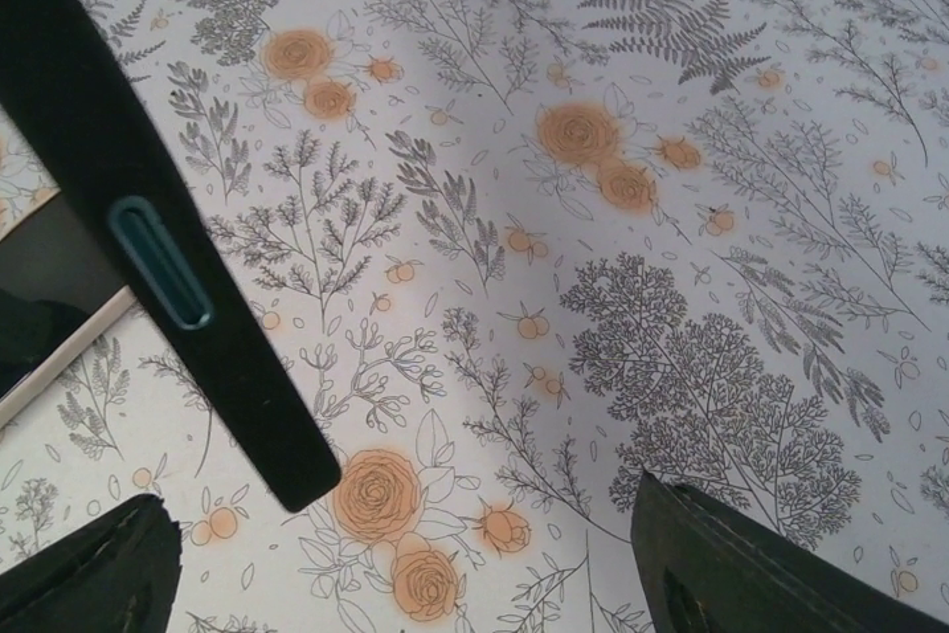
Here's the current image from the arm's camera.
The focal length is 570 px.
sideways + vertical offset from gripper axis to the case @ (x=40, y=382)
Left 17.2 cm, then down 6.4 cm.
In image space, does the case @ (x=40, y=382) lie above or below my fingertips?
Above.
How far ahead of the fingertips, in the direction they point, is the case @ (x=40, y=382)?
Roughly 14.4 cm.
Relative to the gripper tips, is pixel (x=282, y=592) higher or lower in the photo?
Lower.
